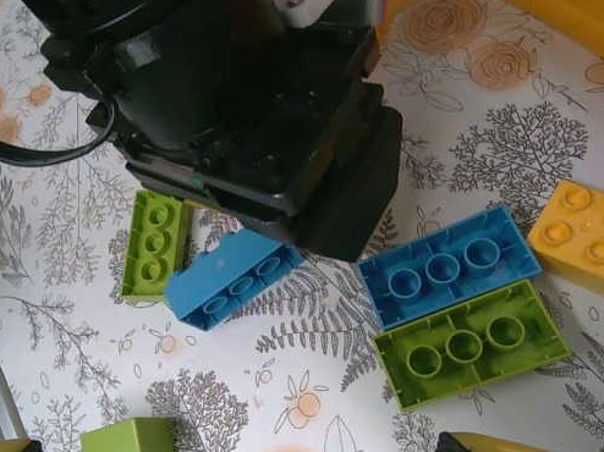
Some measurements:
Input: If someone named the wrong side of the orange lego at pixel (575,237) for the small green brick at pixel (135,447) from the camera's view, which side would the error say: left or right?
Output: Right
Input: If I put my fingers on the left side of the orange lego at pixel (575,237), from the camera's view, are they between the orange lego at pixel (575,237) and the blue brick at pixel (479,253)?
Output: Yes
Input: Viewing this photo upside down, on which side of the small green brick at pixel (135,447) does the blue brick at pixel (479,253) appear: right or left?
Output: Left
